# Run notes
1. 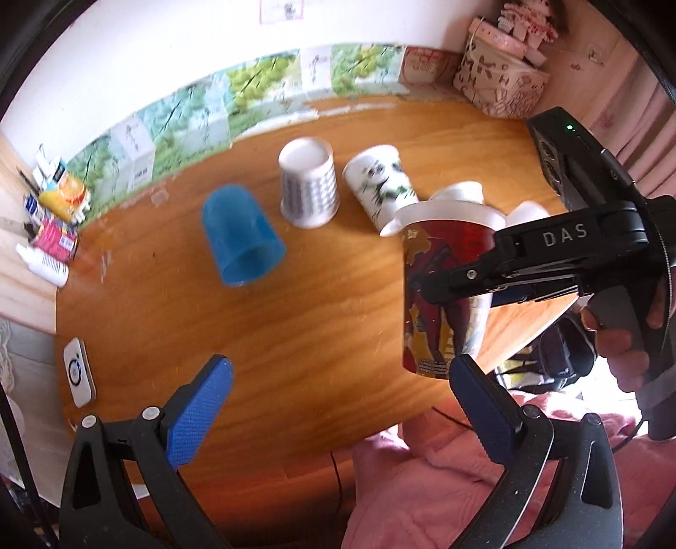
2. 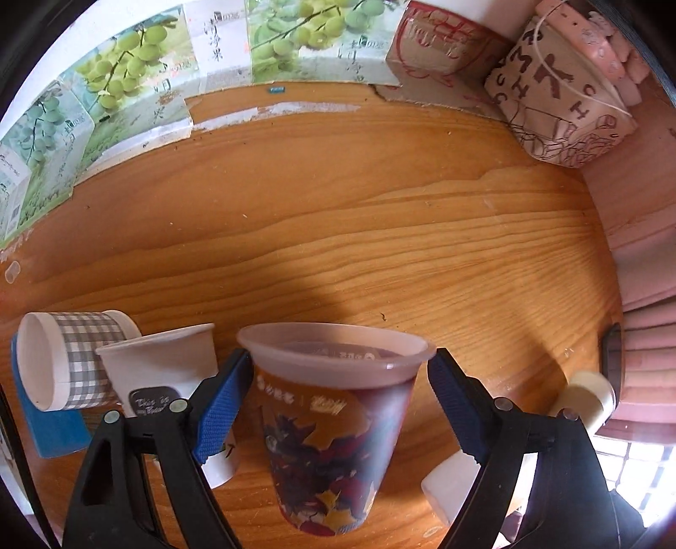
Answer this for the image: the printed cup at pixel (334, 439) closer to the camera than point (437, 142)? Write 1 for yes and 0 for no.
1
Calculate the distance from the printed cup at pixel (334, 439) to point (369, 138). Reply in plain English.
The actual distance between the printed cup at pixel (334, 439) and point (369, 138) is close to 21.6 centimetres.
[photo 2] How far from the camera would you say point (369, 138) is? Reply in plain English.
Point (369, 138) lies at roughly 19.7 centimetres from the camera.
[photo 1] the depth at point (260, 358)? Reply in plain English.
Point (260, 358) is at a depth of 25.0 centimetres.
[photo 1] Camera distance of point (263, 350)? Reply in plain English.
The range from the camera to point (263, 350) is 25.3 centimetres.
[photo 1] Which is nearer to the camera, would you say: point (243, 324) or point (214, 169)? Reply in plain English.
Of point (243, 324) and point (214, 169), the lower depth value goes to point (243, 324).
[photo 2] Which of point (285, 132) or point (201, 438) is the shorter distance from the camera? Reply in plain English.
Between point (285, 132) and point (201, 438), the one more in the foreground is point (201, 438).
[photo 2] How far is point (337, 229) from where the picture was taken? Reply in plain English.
The z-distance from the camera to point (337, 229) is 17.7 centimetres.
